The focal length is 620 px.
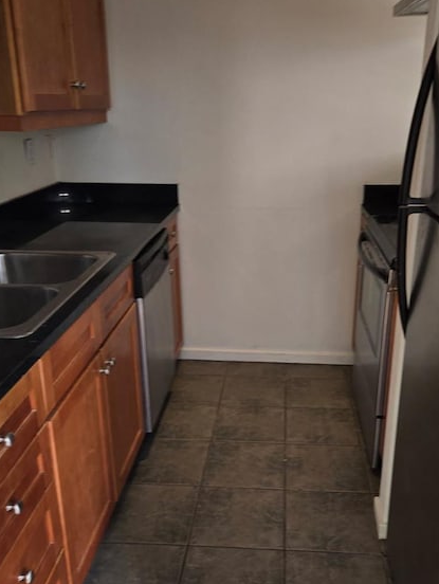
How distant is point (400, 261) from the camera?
162cm

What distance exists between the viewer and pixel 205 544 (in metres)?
2.12

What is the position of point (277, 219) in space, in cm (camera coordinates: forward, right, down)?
(333, 31, -38)

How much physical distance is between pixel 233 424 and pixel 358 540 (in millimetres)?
924

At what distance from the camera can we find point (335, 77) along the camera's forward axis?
3.09 meters

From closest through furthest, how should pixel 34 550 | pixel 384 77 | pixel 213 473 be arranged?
pixel 34 550 < pixel 213 473 < pixel 384 77

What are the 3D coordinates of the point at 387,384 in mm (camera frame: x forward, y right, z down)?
(2305, 636, 350)

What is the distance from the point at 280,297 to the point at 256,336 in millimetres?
274

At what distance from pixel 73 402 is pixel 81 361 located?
132 millimetres

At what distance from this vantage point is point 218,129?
10.6ft

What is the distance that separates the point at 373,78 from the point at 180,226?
124 centimetres

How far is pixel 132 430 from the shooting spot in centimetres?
243

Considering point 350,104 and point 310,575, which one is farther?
point 350,104

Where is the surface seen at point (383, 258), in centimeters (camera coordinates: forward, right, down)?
(231, 62, -12)

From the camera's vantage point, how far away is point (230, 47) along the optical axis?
3.12 metres

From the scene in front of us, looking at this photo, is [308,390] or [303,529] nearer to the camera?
[303,529]

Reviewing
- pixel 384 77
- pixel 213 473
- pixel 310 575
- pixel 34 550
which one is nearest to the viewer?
pixel 34 550

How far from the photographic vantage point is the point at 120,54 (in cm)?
319

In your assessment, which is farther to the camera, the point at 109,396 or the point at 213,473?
the point at 213,473

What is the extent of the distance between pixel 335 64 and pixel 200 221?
3.41 feet

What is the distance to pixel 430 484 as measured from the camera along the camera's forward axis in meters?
1.43

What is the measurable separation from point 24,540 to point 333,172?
2.38 metres

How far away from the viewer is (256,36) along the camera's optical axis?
3088 mm
